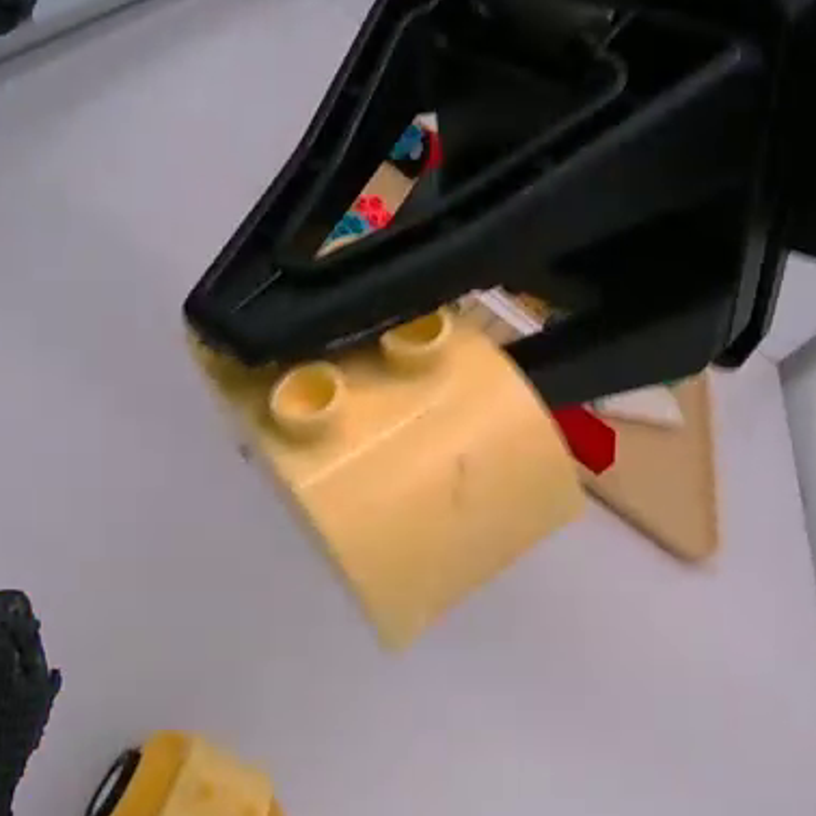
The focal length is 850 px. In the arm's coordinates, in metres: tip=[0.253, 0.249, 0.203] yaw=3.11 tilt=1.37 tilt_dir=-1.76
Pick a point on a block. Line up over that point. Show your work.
Block: at (439, 478)
Spot straight below the gripper: (419, 660)
Offset right in the image ≈ -0.006 m (as if seen from straight overhead; perspective puts the point's pixel right of the landing spot)
Offset up in the image ≈ 0.015 m
Image right, in the arm's axes = (cos(yaw), sin(yaw)) = (cos(3.11), sin(3.11)) = (-1.000, 0.032)
Image up, in the arm's axes = (-sin(yaw), cos(yaw)) = (-0.032, -1.000)
Move = offset right × image right + offset up × image up = -0.006 × (-1.000, 0.032) + 0.015 × (-0.032, -1.000) = (0.006, -0.015) m
Target = tip + move = (0.253, 0.249) + (0.006, -0.015) = (0.259, 0.234) m
Length of the move = √(0.006² + (-0.015)²) = 0.016 m
Already lined up (within 0.02 m)? 0.016 < 0.02, so yes
